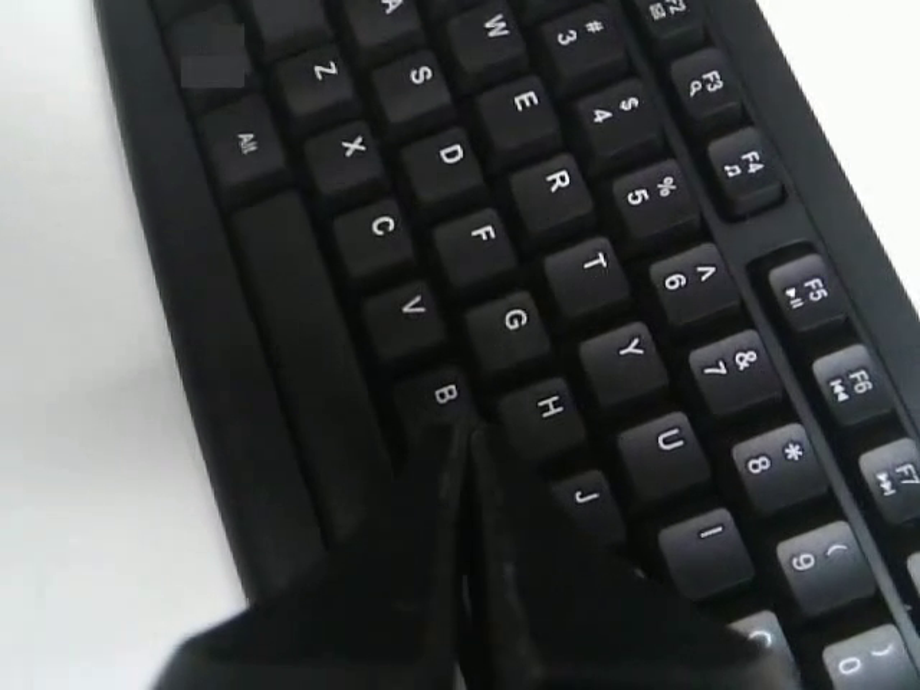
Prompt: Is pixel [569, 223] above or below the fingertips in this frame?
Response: above

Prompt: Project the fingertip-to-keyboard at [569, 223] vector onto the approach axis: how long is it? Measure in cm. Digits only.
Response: 4.2

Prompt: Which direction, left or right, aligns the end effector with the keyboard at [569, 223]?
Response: right

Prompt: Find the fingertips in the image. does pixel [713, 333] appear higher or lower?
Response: higher

